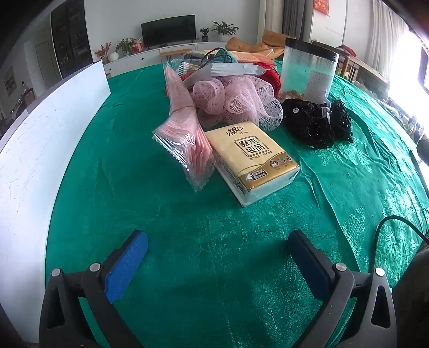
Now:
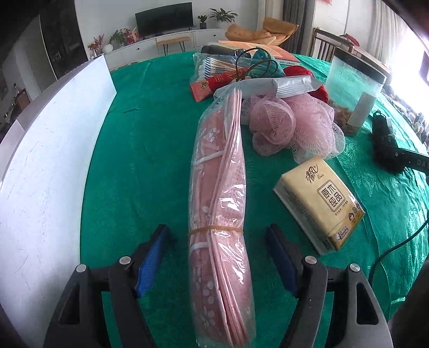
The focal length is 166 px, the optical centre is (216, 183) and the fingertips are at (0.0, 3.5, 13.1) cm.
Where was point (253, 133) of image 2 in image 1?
[197, 111]
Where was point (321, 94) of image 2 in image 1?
[269, 78]
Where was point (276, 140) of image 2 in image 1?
[209, 110]
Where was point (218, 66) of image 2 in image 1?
[189, 69]
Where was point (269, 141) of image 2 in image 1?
[207, 112]
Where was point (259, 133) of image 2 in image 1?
[201, 109]
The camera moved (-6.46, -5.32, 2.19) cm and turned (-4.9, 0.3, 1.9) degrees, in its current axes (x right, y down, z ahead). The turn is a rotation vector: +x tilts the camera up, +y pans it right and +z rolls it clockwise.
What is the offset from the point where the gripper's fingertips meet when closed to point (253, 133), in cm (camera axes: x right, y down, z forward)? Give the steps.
Same point in image 1: (197, 111)
Lens distortion: small
Without the rotation = (197, 111) rotated by (4.9, -0.3, -1.9) degrees = (193, 94)
Disparity in x = 193 - 253 = -60 px
Pixels from centre = 193 - 216 = -23 px
Depth = (focal length * move right - pixels from centre * move ahead) / disparity = (166 * (-6.46) - (-23) * 2.19) / (-60) = (-1072.36 - (-50.37)) / (-60) = -1021.99 / (-60) = 17.0 cm
Right of the camera ≈ 3.9 cm
Down from the camera ≈ -5.4 cm
Offset = (right, down, depth) - fingertips = (3.9, -5.4, 17.0) - (0.0, 3.5, 13.1) = (3.9, -8.9, 3.9) cm
If I closed now, would that point be between the fingertips? no
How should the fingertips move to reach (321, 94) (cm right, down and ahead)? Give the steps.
Same point in image 1: (269, 78)
Lens distortion: too large to triangulate
Depth ≈ 16.1 cm
Right of the camera ≈ 13.7 cm
Down from the camera ≈ -11.7 cm
Offset = (right, down, depth) - fingertips = (13.7, -11.7, 16.1) - (0.0, 3.5, 13.1) = (13.7, -15.2, 3.0) cm
If I closed now, would that point be between the fingertips? no
